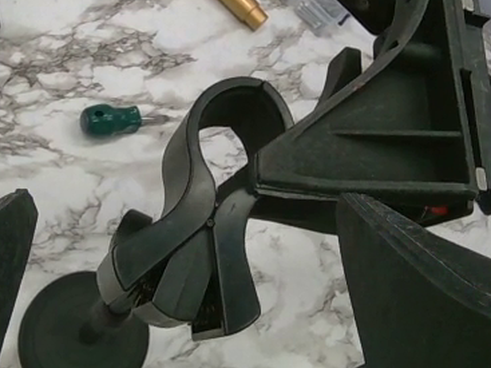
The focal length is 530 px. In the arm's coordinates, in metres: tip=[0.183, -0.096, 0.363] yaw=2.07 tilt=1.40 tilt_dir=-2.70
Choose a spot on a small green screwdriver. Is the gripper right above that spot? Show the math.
Small green screwdriver: at (107, 118)
Going straight down, the gripper lands at: (162, 238)
Error right in the picture: about 0.010 m, after correcting for the viewing angle (in raw pixels, the point is left of the landing spot)
Error up in the picture: about 0.218 m
Picture right, in the arm's axes = (cos(yaw), sin(yaw)) = (cos(2.07), sin(2.07)) = (-0.479, 0.878)
Picture up, in the arm's axes = (-sin(yaw), cos(yaw)) = (-0.878, -0.479)
Move = error right * picture right + error up * picture up = 0.010 * (-0.479, 0.878) + 0.218 * (-0.878, -0.479) = (-0.196, -0.096) m
Target = tip + move = (0.183, -0.096) + (-0.196, -0.096) = (-0.013, -0.192) m
Distance to move = sqrt((-0.196)^2 + (-0.096)^2) = 0.218 m
Lined up (within 0.02 m)? 0.218 >= 0.02, so no
